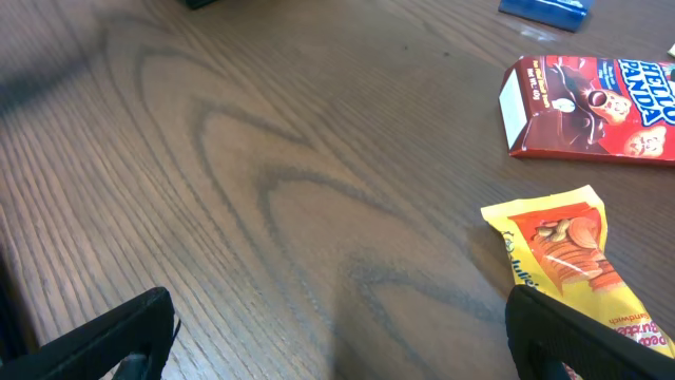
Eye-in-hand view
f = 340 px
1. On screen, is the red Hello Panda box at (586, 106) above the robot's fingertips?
Yes.
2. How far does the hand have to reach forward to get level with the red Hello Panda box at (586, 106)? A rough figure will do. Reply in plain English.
The fingertips would draw level with the red Hello Panda box after a forward move of 0.14 metres.
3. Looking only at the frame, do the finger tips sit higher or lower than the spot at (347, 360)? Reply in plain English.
In the frame, the finger tips appear higher than the spot at (347, 360).
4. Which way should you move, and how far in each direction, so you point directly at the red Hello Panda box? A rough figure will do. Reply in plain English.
Getting the TCP in line with the red Hello Panda box takes 0.16 metres right and 0.03 metres up.
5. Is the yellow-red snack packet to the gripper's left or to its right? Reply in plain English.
In this image, the yellow-red snack packet sits on the gripper's right.
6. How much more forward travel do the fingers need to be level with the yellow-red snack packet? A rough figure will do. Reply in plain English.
Looking down the gripper's axis, the fingertips are behind the yellow-red snack packet by 0.09 metres.
